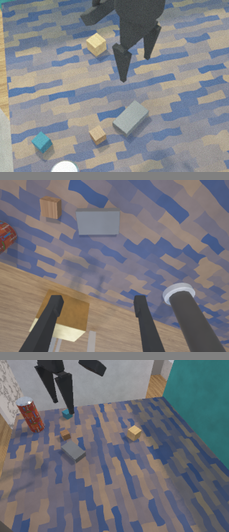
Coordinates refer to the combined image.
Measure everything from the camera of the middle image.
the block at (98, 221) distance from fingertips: 17.8 cm
